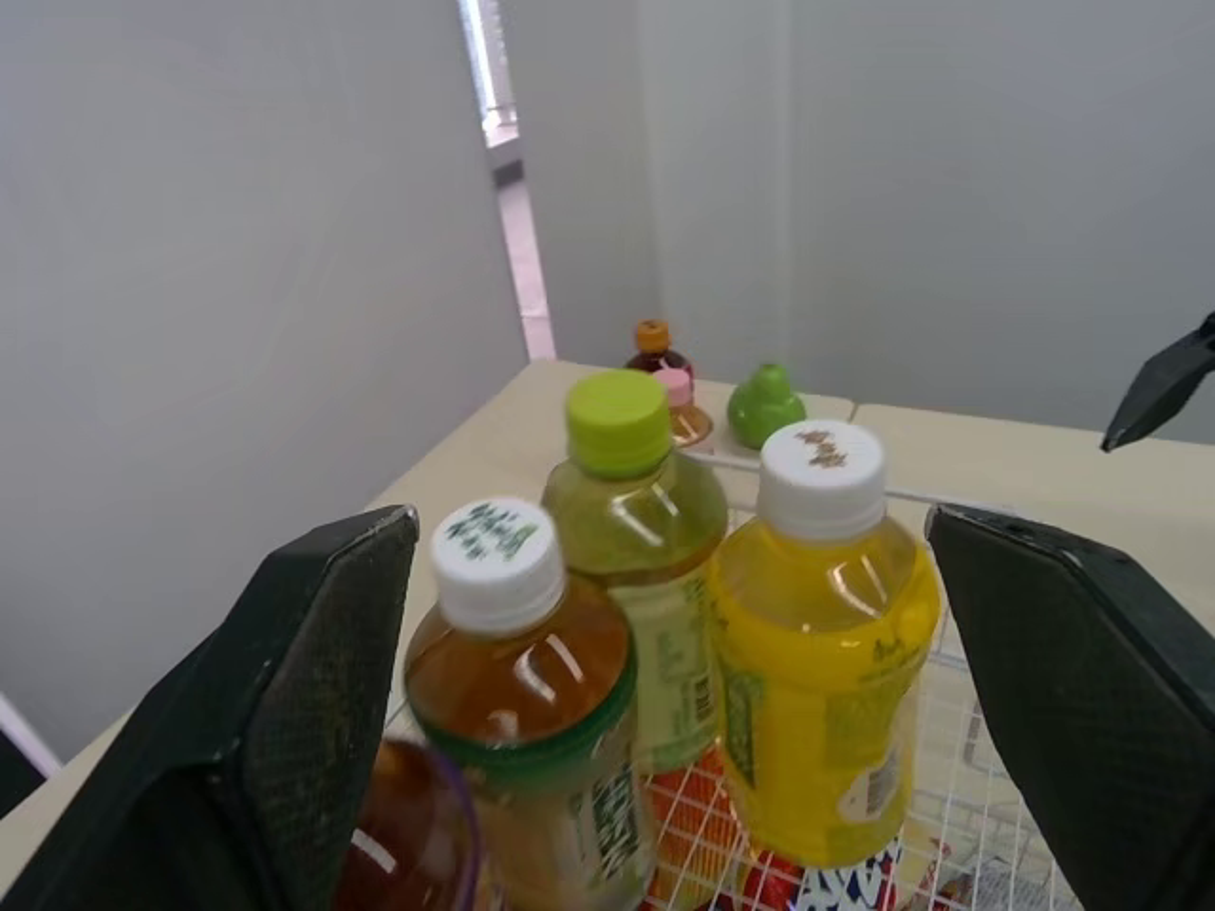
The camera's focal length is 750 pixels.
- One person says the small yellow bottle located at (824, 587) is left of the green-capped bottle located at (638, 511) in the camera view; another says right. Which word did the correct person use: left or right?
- right
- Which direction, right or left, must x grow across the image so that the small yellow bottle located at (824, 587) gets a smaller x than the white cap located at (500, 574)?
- left
